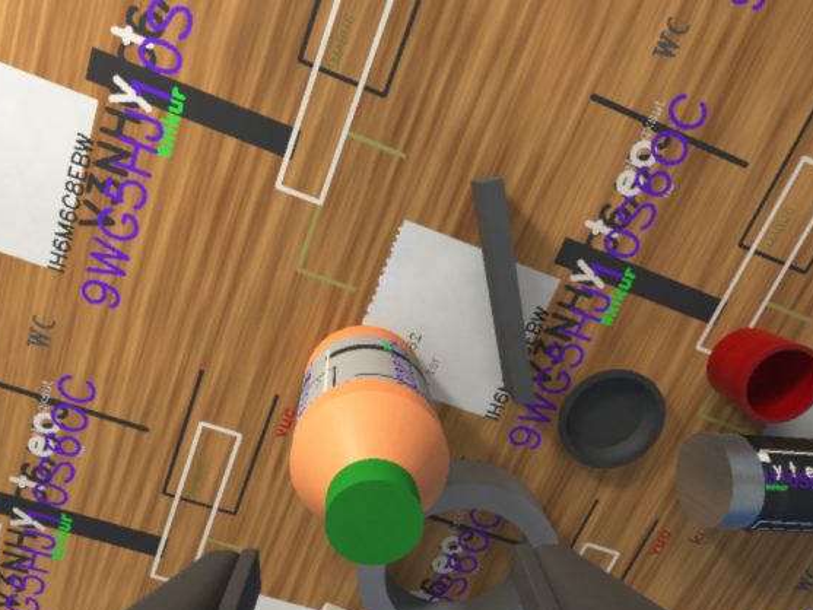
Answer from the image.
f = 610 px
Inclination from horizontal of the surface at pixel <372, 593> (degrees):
0 deg
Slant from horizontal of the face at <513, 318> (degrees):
0 deg
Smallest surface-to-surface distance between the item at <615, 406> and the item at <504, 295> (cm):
2.0 centimetres
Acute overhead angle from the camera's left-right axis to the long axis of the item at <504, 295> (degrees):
78 deg
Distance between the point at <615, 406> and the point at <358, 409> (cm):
15.9 centimetres
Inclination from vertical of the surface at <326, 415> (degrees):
32 deg
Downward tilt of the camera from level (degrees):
75 deg
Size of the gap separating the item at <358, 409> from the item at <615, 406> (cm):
6.8 centimetres
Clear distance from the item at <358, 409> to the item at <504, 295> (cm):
3.8 centimetres
